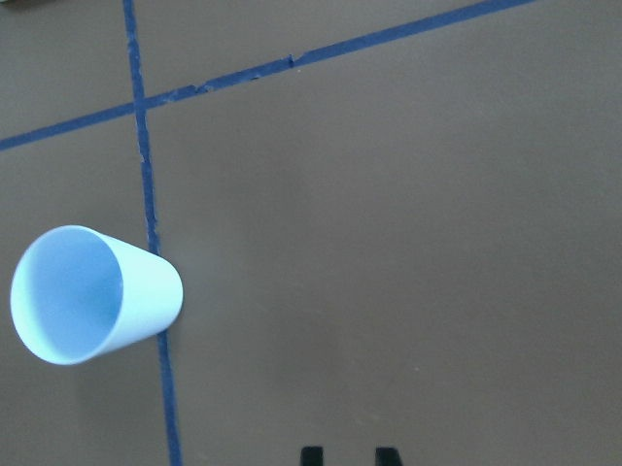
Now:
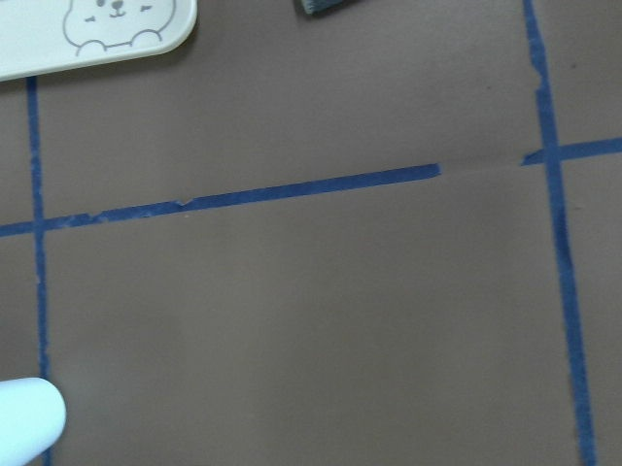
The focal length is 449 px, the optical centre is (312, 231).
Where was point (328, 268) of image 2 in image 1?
[460, 98]
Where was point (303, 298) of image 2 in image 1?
[436, 132]
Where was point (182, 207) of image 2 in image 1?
[293, 63]
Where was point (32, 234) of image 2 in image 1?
[133, 114]
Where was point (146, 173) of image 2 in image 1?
[252, 36]
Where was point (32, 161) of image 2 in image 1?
[129, 44]
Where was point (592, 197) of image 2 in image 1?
out of view
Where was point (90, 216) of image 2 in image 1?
[195, 87]
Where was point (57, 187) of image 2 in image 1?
[158, 65]
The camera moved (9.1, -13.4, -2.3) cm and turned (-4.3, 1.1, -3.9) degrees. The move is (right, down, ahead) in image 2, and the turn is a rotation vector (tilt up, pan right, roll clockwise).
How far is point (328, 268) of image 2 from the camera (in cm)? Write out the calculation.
Same point in image 1: (460, 98)
Lens distortion: small
Corrected for the turn = (460, 98) rotated by (4.3, -1.1, 3.9) degrees = (464, 72)
Shift in y = 72 − 268 = -196 px
Pixels from centre = 72 − 231 = -159 px
Depth = (focal length × move down − pixels from centre × move ahead) ÷ shift = (449 × (-13.4) − (-159) × (-2.3)) ÷ (-196) = (-6016.6 − 365.7) ÷ (-196) = -6382.3 ÷ (-196) = 32.6 cm
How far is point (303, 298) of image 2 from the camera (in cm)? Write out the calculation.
Same point in image 1: (436, 132)
Lens distortion: small
Corrected for the turn = (436, 132) rotated by (4.3, -1.1, 3.9) degrees = (437, 105)
Shift in y = 105 − 298 = -193 px
Pixels from centre = 105 − 231 = -126 px
Depth = (focal length × move down − pixels from centre × move ahead) ÷ shift = (449 × (-13.4) − (-126) × (-2.3)) ÷ (-193) = (-6016.6 − 289.8) ÷ (-193) = -6306.4 ÷ (-193) = 32.7 cm
